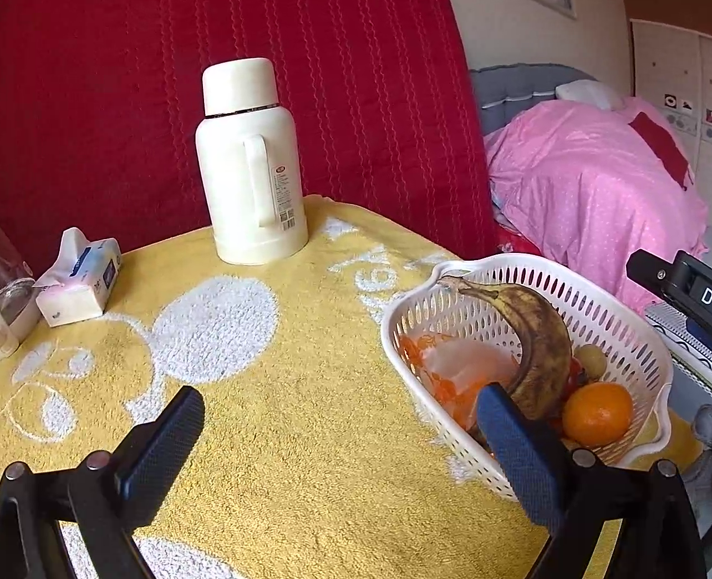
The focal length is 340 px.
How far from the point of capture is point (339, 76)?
0.849 metres

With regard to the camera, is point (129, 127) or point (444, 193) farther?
point (444, 193)

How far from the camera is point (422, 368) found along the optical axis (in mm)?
193

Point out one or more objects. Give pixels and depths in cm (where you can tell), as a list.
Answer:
- flask [249,168]: 31.2 cm
- basket [620,334]: 18.8 cm
- browned banana [537,345]: 16.9 cm
- clear bag [459,362]

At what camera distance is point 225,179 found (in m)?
0.343

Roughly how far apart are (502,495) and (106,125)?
3.374ft

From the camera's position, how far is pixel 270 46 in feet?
2.459

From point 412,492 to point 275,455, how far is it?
89 millimetres

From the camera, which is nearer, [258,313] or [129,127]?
[258,313]

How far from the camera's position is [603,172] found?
80.2 cm

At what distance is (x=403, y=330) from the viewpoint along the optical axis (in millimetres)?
212

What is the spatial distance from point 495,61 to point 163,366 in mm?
1786

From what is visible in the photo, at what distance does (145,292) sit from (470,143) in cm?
109.9

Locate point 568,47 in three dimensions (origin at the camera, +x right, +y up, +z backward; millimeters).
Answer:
(1484, 1650, -1554)

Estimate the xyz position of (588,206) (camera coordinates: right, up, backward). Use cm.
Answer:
(71.1, 25.2, -84.2)

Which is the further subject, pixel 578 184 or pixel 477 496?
pixel 578 184

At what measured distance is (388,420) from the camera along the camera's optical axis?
0.216m

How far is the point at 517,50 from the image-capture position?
4.423ft
